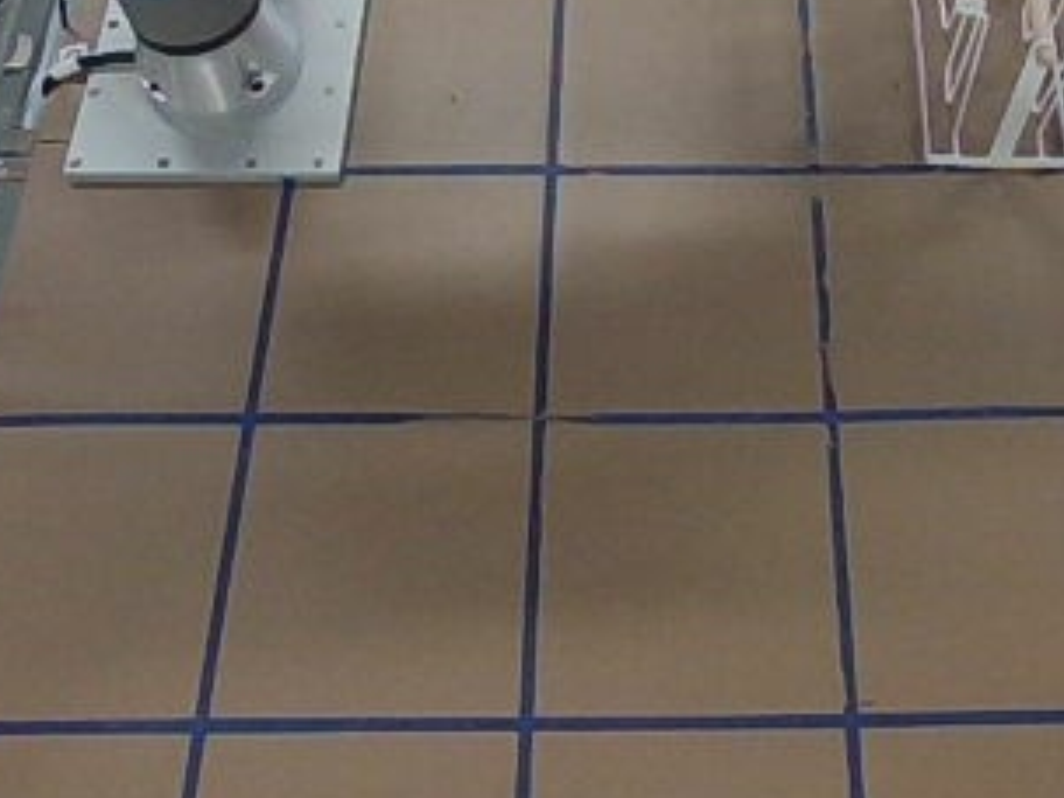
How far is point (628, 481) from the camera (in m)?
1.04
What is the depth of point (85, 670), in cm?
96.6
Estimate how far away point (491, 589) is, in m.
1.00
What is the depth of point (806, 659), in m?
0.97
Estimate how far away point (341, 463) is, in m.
1.05
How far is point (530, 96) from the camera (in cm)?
122.5
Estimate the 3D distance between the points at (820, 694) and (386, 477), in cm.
38.1
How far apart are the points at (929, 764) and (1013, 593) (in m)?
0.14
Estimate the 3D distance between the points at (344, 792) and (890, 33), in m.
0.82
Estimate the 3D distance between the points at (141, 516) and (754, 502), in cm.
49.0
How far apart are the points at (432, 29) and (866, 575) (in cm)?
66.2
